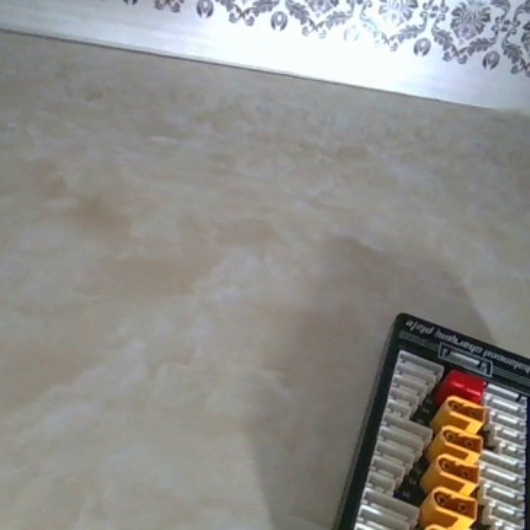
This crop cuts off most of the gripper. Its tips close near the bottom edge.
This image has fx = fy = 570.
Question: lateral offset of the connector board at pixel (440,501) from the end effector's fingertips. [mm] Use signs: + is right.
Answer: 61

Question: How deep is the connector board at pixel (440,501) relative to the fingertips, in the gripper's pointing direction? [mm]
Answer: 74

